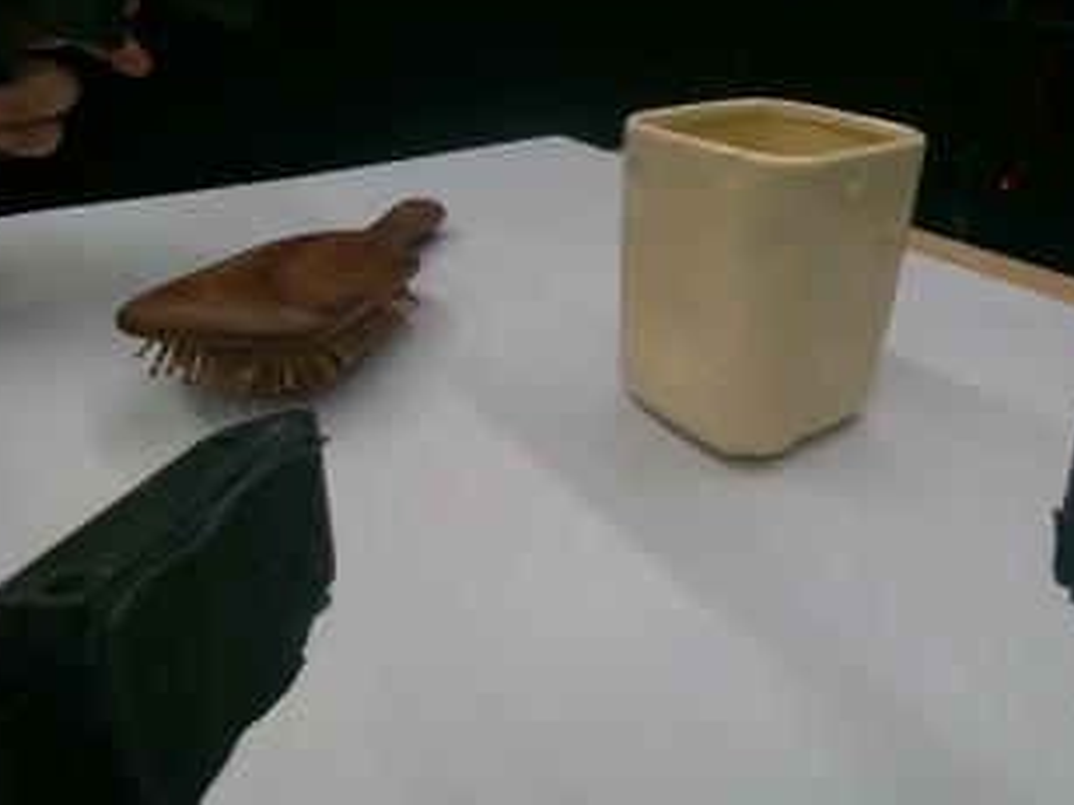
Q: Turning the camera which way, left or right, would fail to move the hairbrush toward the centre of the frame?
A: right
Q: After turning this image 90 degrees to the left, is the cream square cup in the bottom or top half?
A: top
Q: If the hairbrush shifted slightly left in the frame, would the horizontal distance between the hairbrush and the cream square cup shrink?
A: no
